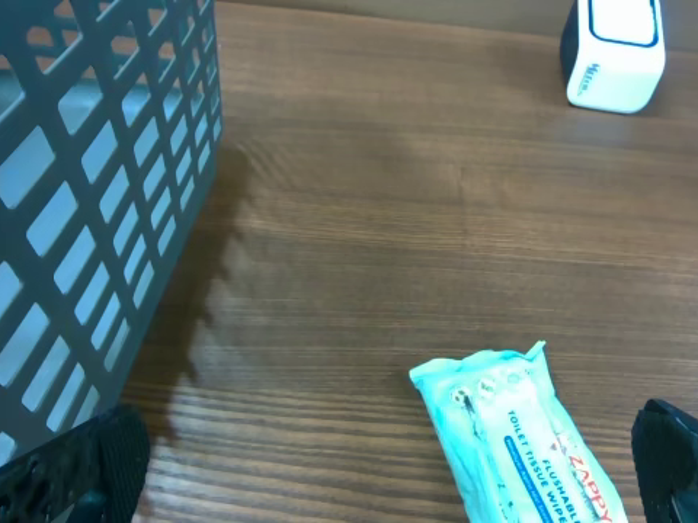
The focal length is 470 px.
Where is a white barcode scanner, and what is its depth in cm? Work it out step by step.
Position in the image: (612, 45)
Endpoints: (560, 56), (663, 56)
Size in the image = 663 - 560 = 103 px
Real size ≈ 10.1 cm
Depth = focal length × real size / size in the image = 470 × 10.1 / 103 = 46.1 cm
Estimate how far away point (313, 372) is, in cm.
28.6
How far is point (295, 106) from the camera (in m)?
0.452
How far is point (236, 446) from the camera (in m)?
0.255
